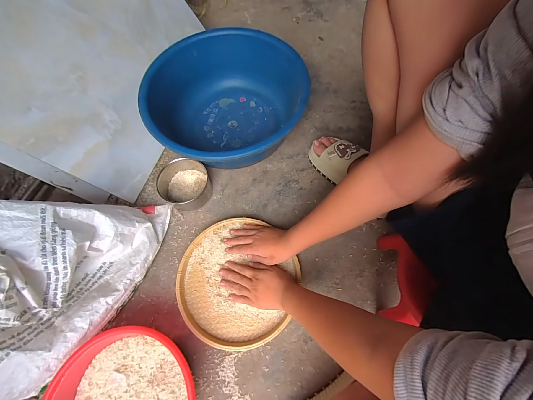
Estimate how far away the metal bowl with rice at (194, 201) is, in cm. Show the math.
Opposite edges: (156, 184), (212, 184)
Physical size ≈ 14.4 cm
Size in the image = 212 - 156 = 56 px
Focal length ≈ 230 px
Depth = focal length * physical size / size in the image = 230 * 14.4 / 56 = 59.1 cm
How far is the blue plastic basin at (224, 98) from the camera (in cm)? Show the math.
Opposite edges: (138, 95), (310, 95)
Physical size ≈ 45.6 cm
Size in the image = 310 - 138 = 172 px
Depth = focal length * physical size / size in the image = 230 * 45.6 / 172 = 61.0 cm
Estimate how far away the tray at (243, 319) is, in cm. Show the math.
Opposite edges: (240, 216), (239, 351)
Physical size ≈ 30.2 cm
Size in the image = sqrt((240 - 239)^2 + (351 - 216)^2) = 135 px
Depth = focal length * physical size / size in the image = 230 * 30.2 / 135 = 51.5 cm
